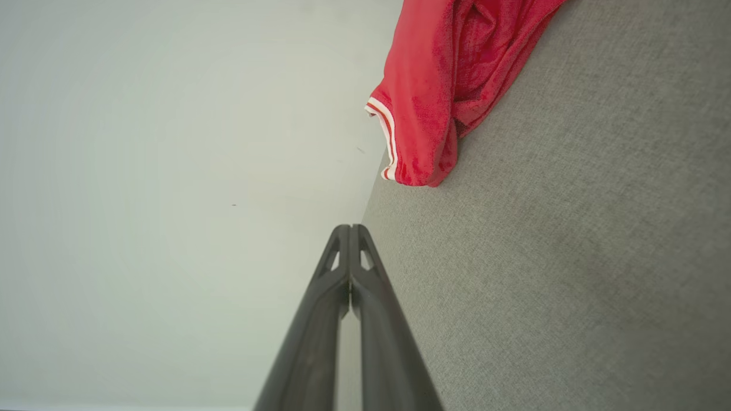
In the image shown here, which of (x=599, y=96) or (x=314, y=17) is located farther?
(x=314, y=17)

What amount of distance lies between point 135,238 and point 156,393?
0.577 m

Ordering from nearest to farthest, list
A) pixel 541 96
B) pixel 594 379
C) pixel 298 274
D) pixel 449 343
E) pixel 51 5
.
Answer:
pixel 594 379 → pixel 541 96 → pixel 449 343 → pixel 51 5 → pixel 298 274

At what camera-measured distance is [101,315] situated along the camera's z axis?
68.3 centimetres

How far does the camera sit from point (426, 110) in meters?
0.193

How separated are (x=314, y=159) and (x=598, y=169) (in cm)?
50.6

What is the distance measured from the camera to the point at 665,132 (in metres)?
0.110

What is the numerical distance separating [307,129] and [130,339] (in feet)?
2.393

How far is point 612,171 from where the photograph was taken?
0.414 feet

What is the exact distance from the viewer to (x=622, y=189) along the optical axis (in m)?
0.122

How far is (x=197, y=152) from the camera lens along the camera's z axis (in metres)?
0.537

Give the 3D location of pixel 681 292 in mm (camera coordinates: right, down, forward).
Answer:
(113, 31, 100)

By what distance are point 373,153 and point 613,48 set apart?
47.7cm

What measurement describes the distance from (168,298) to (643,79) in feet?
2.826

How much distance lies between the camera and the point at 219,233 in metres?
0.608

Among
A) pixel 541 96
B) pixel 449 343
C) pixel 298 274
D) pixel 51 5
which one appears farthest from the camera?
pixel 298 274

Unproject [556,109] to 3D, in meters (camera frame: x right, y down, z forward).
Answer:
(0.102, -0.051, 0.154)

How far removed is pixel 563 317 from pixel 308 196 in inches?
21.15

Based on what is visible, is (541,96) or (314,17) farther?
(314,17)

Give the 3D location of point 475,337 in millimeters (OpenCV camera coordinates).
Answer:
(70, 85, 186)

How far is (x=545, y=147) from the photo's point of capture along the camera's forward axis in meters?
0.157

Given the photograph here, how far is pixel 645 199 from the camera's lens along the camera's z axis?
114 mm
